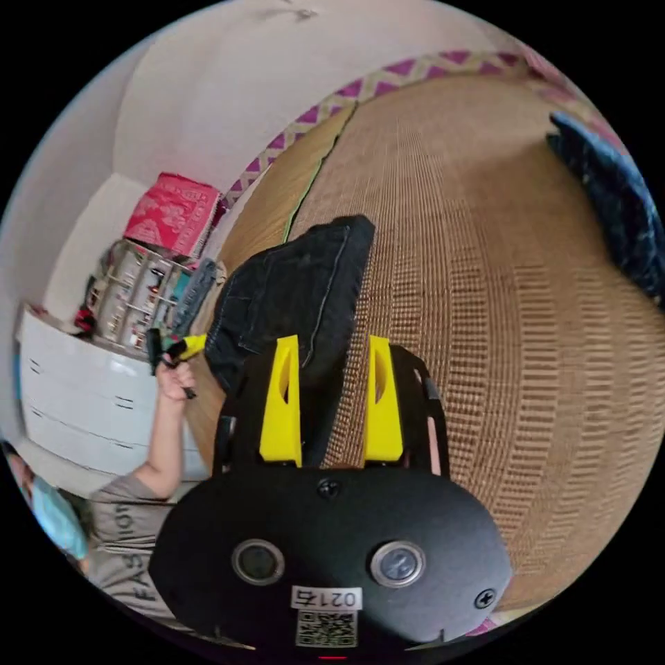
How do point (178, 264) and point (167, 246) compare, which is closer to the camera? Tell me briefly.

Point (167, 246) is closer to the camera.

Camera distance of point (179, 194)? Give it in metres. A rough figure will do. Tell me briefly.

Estimated at 2.5 metres.

Need depth of point (169, 271) from the camera. Give it in metres. A rough figure will do. Tell me briefly.

The camera is 3.0 metres from point (169, 271).

Point (200, 192) — depth? Give it in metres. A rough figure will do. Tell me briefly.

2.7 metres, roughly.

Please verify whether the lens is less than 5 metres from point (191, 231).

Yes.

Report the depth value at point (172, 276). Give it in metres. A rough figure will do. Tell me briefly.

Its depth is about 3.1 metres.

